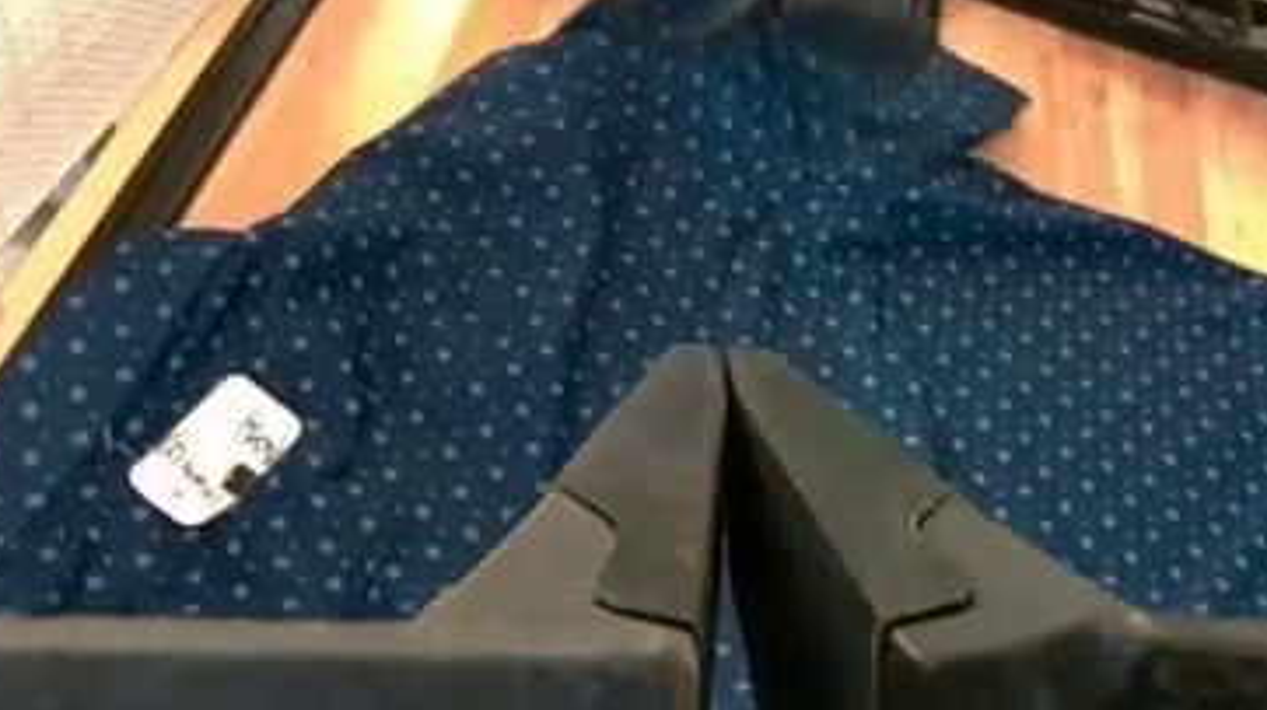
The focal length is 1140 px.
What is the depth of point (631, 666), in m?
0.04
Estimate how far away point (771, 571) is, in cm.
8.4
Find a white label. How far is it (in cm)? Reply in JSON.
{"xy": [218, 456], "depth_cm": 38.2}
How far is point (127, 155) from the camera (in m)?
0.45
